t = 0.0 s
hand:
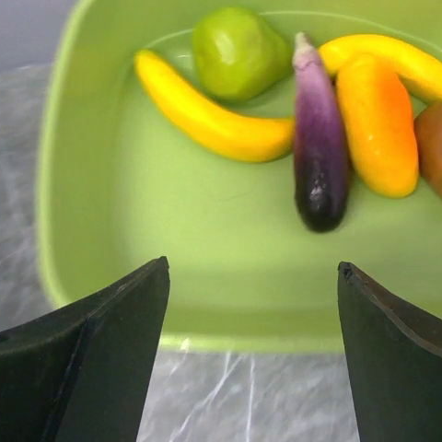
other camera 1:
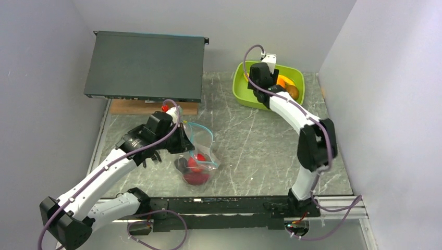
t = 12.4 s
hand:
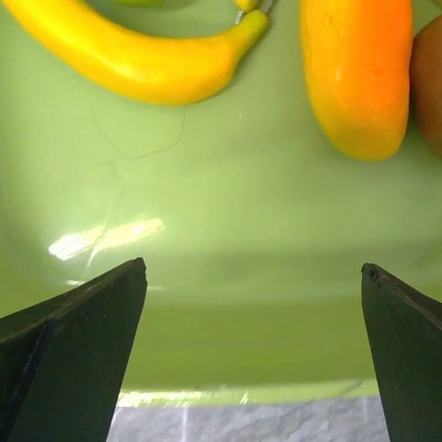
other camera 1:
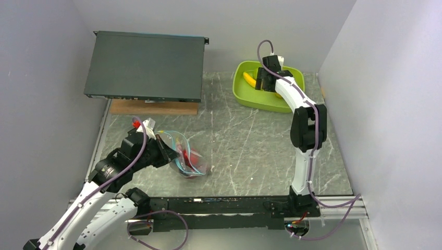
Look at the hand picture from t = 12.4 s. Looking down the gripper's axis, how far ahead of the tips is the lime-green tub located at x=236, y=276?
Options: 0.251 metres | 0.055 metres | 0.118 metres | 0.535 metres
0.055 metres
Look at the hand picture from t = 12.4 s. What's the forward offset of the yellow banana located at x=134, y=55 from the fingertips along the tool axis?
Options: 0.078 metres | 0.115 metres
0.115 metres
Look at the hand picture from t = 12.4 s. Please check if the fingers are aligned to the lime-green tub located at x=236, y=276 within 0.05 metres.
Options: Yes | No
No
